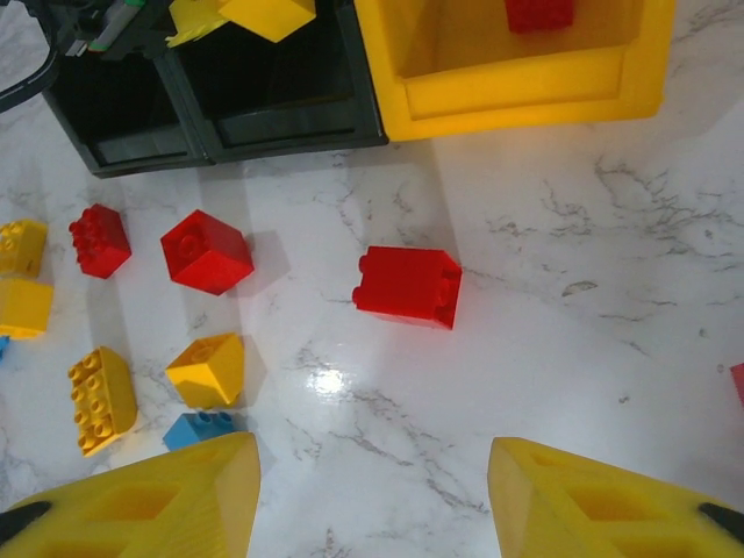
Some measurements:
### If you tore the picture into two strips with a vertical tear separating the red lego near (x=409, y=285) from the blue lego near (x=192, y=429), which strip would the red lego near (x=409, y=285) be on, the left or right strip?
right

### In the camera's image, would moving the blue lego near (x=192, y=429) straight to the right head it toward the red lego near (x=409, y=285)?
yes

